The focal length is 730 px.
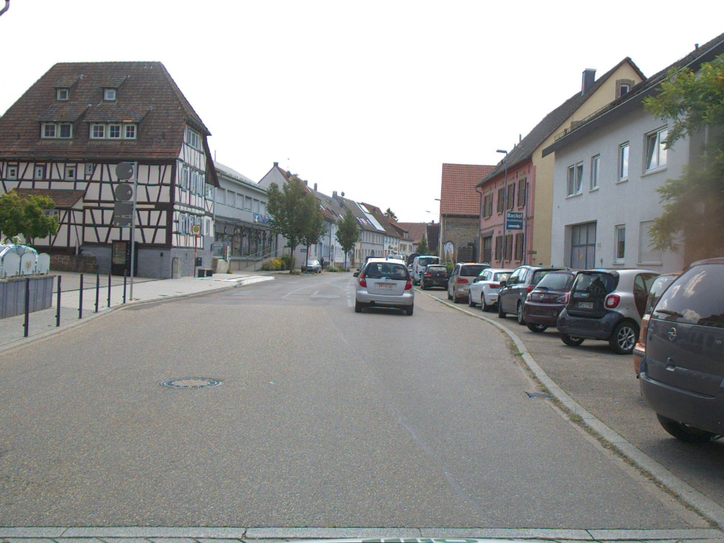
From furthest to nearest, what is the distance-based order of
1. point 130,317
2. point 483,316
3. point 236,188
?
point 236,188 > point 483,316 > point 130,317

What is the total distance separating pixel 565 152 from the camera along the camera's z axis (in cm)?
3432

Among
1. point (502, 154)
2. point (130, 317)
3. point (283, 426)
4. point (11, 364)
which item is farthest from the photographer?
point (502, 154)

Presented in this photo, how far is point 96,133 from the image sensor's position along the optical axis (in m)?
43.7

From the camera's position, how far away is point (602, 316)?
1372 centimetres

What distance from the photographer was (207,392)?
331 inches

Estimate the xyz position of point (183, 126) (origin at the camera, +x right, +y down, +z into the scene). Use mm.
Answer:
(-10403, -8030, 42819)

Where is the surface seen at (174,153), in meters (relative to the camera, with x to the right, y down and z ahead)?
(-10.58, -6.38, 41.64)

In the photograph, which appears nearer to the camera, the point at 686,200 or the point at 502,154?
the point at 686,200

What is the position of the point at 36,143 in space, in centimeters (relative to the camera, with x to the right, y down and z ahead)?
(-1951, -731, 4427)

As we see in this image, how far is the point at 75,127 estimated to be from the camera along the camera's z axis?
144ft

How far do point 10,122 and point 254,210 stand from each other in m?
32.9

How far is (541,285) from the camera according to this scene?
674 inches

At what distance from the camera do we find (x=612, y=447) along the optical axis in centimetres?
627

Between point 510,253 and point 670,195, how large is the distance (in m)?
26.1

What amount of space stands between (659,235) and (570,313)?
6359 mm

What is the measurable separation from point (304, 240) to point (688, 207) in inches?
2425

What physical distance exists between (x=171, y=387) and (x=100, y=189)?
121 feet

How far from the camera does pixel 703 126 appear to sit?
21.5m

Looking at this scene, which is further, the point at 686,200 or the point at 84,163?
the point at 84,163

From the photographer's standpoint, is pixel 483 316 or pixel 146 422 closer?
pixel 146 422

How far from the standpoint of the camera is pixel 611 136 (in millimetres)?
28349

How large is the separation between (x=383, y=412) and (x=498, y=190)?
44.5 metres
